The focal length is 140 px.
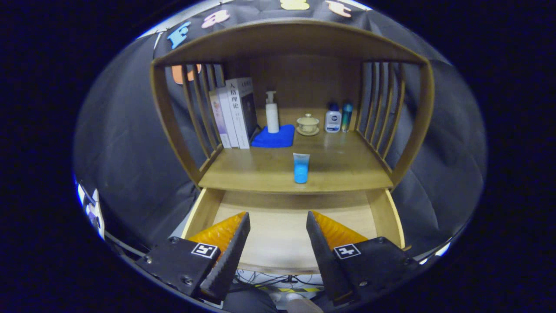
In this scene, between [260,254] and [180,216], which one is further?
[180,216]

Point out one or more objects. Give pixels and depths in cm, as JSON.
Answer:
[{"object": "countertop", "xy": [347, 167], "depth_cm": 36.4}, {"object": "blue tube", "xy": [300, 168], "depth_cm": 33.0}, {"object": "saucer", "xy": [312, 133], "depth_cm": 51.4}, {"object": "white pump bottle", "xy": [272, 114], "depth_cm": 51.2}, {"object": "wooden drawer", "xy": [382, 213], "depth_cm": 27.7}, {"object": "blue cloth", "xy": [274, 137], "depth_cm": 50.8}]

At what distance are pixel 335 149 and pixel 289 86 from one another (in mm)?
321

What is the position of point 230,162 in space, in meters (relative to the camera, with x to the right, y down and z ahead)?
(-0.161, 0.015, 0.419)

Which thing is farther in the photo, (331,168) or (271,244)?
(331,168)

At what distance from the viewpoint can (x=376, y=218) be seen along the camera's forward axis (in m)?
0.296

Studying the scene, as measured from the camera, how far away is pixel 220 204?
1.337 feet

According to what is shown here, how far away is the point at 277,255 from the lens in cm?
26.5

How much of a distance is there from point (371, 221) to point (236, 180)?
41.0 cm

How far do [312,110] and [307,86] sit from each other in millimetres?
118

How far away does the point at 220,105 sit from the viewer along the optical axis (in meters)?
0.380

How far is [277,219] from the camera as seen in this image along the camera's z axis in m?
0.366

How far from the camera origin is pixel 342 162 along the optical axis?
1.259 feet

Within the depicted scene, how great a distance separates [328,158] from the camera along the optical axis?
1.344 ft

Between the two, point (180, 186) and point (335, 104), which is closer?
point (335, 104)

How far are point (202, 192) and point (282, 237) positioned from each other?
26.2 cm

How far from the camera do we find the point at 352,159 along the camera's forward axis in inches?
15.44

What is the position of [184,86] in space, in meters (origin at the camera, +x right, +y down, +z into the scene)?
(-0.250, -0.212, 0.243)
